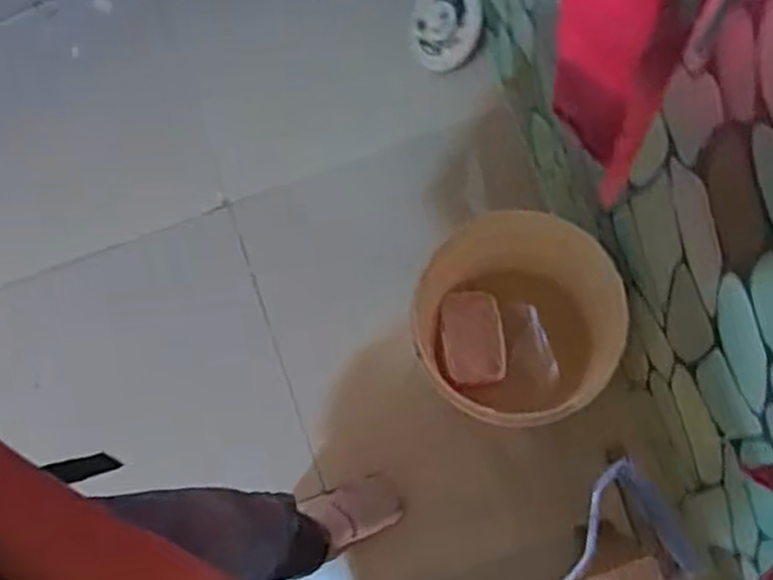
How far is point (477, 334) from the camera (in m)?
1.29
